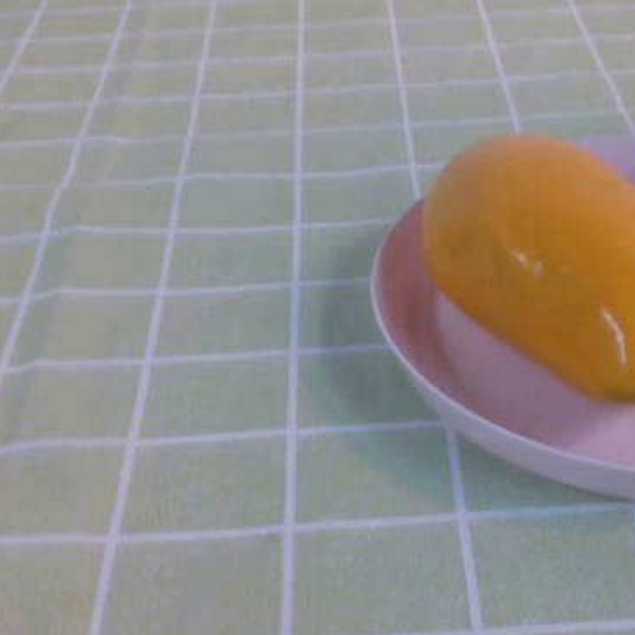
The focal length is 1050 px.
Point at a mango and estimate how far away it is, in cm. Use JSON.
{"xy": [545, 245], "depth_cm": 30.1}
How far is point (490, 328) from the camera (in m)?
0.324
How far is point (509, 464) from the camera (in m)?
0.309
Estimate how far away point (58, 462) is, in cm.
31.6
